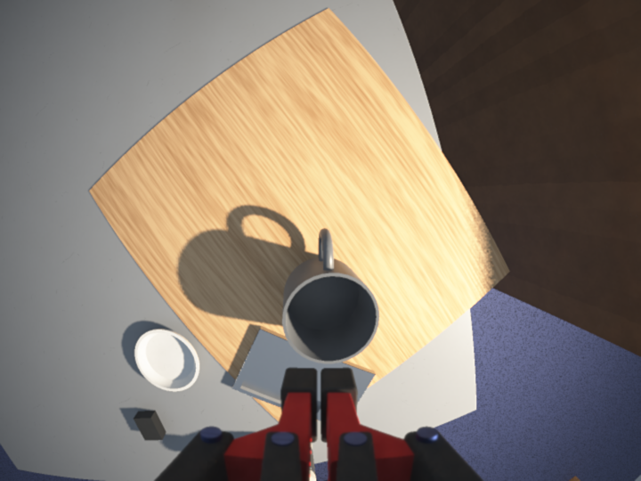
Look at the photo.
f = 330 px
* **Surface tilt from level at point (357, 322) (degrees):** 90°
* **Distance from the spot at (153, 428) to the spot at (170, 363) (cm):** 11.3 cm
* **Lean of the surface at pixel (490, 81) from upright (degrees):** 0°
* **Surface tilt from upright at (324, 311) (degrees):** 90°
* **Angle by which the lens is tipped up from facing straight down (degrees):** 9°
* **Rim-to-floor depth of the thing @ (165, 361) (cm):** 1.3 cm
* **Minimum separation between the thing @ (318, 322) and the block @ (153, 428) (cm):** 25.0 cm
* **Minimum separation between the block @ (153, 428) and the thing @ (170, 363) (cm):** 5.7 cm
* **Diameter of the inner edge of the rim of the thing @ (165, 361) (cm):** 8.0 cm
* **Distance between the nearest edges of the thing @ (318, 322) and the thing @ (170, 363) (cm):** 12.4 cm
